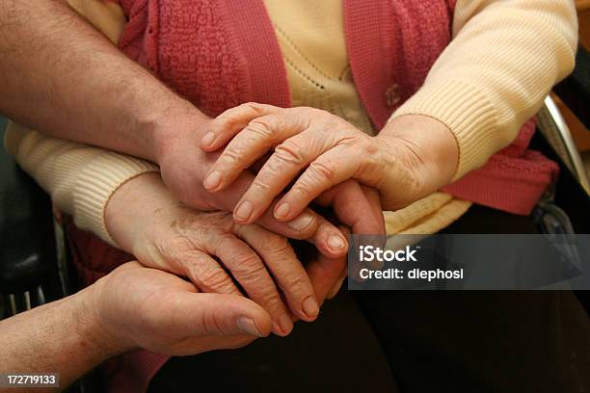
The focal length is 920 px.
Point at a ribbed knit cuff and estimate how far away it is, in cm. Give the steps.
Location: (460, 119)
Opposite edges: (422, 87), (495, 152)
Span in pixels = sqrt((495 - 422)^2 + (152 - 87)^2) = 98 px
Real span ≈ 8.0 cm
Distance from the camera = focal length * real span / span in pixels = 920 * 8.0 / 98 = 75.1 cm
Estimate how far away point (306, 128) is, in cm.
68.4
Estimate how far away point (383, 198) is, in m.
0.713
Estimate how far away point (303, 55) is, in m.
0.808
